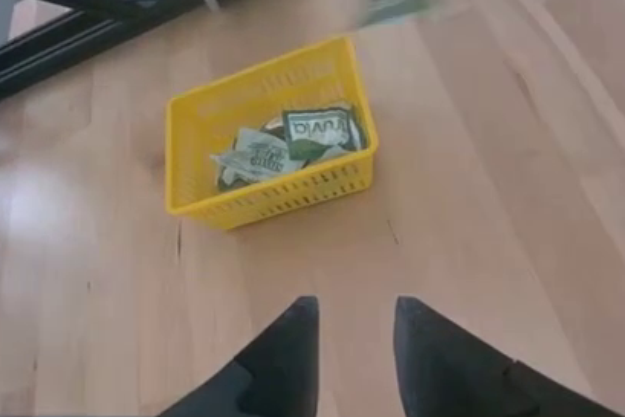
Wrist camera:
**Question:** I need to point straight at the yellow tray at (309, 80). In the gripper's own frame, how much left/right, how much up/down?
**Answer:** 0.9 cm to the left, 4.4 cm up

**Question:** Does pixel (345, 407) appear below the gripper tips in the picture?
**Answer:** yes

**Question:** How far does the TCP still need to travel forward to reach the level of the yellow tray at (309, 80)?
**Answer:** 31.4 cm

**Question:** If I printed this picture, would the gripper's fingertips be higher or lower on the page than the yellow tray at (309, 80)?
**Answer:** lower

